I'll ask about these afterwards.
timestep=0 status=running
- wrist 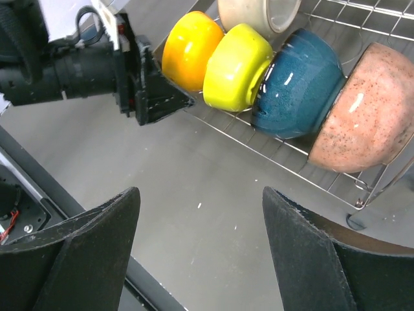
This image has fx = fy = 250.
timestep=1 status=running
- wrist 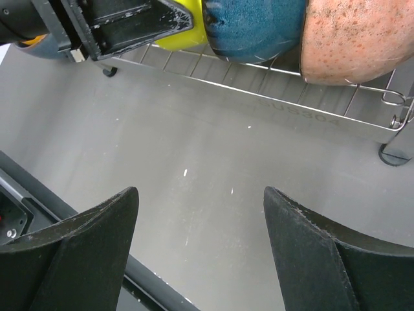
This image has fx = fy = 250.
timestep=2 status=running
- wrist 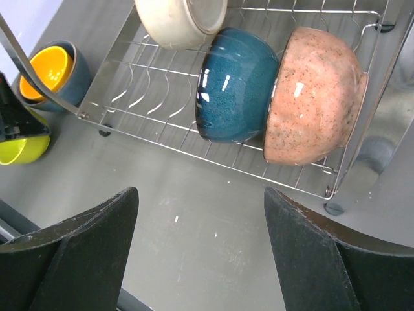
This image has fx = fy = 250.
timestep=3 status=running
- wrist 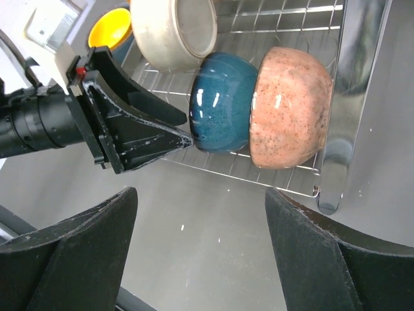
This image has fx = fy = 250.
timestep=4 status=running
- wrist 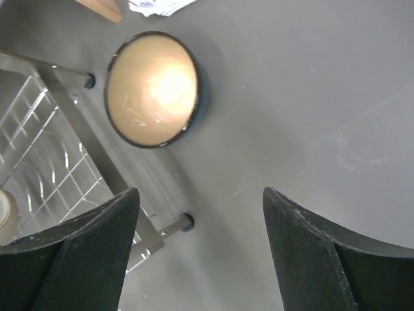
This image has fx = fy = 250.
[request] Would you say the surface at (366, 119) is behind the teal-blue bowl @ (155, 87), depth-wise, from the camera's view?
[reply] No
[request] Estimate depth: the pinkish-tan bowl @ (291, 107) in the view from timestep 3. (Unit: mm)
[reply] 214 mm
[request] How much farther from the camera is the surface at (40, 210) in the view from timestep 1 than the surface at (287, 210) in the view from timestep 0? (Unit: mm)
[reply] 275 mm
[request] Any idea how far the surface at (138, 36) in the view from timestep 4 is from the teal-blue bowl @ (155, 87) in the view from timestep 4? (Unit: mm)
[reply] 63 mm
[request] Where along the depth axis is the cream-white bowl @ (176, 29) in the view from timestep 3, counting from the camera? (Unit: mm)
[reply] 326 mm
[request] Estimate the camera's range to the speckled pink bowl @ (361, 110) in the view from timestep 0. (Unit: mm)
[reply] 196 mm
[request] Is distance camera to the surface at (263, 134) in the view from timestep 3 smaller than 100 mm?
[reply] No
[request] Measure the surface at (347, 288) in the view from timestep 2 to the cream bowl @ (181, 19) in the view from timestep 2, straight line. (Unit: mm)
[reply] 316 mm
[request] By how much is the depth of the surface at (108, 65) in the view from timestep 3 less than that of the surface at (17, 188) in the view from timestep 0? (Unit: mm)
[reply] 199 mm
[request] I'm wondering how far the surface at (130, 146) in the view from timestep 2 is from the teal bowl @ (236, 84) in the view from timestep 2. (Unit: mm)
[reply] 256 mm
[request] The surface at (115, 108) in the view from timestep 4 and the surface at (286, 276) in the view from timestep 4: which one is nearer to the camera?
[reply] The surface at (286, 276) in the view from timestep 4
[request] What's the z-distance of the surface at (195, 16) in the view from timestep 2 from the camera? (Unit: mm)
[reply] 302 mm
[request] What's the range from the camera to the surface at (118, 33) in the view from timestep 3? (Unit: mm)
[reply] 554 mm
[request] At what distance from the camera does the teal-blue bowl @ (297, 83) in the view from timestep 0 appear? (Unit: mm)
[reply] 234 mm
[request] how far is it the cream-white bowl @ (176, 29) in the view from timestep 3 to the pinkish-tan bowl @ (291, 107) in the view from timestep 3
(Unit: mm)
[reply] 200 mm
